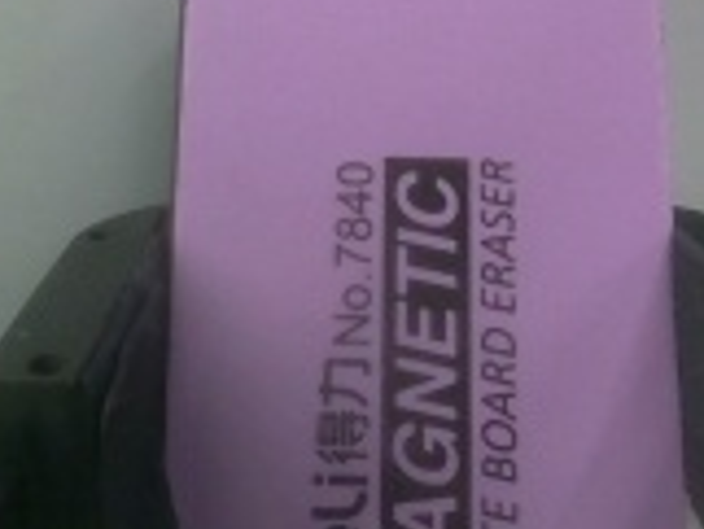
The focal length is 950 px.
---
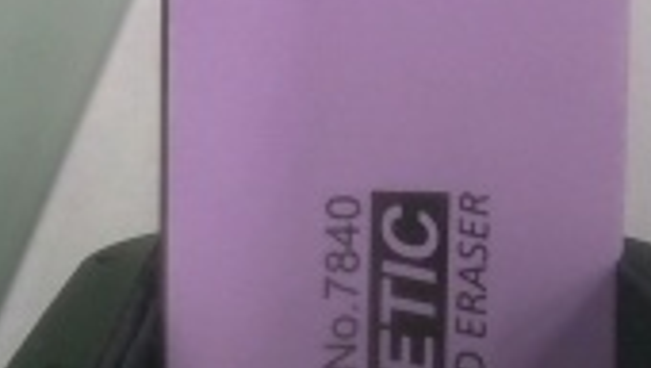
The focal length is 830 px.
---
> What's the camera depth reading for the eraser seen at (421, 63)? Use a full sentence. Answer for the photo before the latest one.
The distance between the lens and the eraser seen at (421, 63) is 0.084 m.
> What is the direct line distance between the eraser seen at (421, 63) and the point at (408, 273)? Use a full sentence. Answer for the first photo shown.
The segment joining the eraser seen at (421, 63) and the point at (408, 273) has a length of 0.019 m.
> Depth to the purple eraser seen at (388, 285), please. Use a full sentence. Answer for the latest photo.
The distance between the camera and the purple eraser seen at (388, 285) comes out to 0.077 m.
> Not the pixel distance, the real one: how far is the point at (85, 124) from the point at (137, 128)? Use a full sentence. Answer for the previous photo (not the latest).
As the crow flies, the point at (85, 124) to the point at (137, 128) is 0.007 m.
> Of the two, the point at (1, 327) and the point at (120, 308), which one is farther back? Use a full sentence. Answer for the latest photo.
Of the pair the point at (1, 327) and the point at (120, 308), the one farther out is the point at (1, 327).
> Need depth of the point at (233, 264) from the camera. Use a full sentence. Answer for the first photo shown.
Looking through the camera, the point at (233, 264) is about 0.081 m away.
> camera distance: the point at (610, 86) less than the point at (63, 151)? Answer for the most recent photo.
yes
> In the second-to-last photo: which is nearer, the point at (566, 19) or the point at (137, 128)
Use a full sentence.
Between the point at (137, 128) and the point at (566, 19), the nearer to the camera turns out to be the point at (566, 19).
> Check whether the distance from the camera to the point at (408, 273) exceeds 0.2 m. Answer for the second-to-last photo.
no
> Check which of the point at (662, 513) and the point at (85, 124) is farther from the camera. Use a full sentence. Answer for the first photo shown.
Of the two, the point at (662, 513) and the point at (85, 124), the farther is the point at (85, 124).
